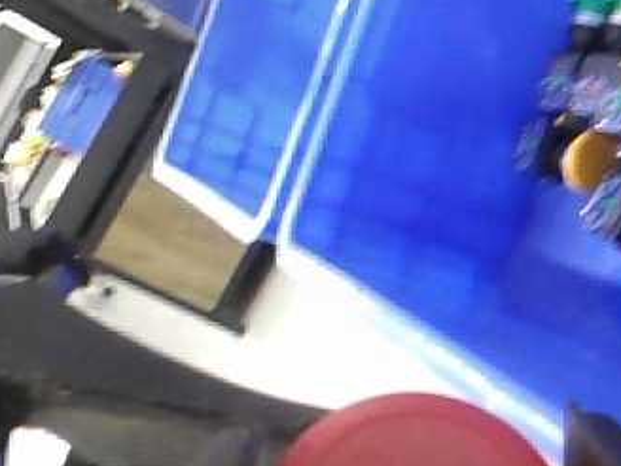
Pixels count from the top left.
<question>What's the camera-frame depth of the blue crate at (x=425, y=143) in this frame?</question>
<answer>23.4 in</answer>
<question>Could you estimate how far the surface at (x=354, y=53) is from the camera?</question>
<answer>22.5 in</answer>
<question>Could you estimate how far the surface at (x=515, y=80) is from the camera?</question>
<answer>23.9 in</answer>
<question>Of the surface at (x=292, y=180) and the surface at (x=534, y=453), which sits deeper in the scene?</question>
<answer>the surface at (x=292, y=180)</answer>
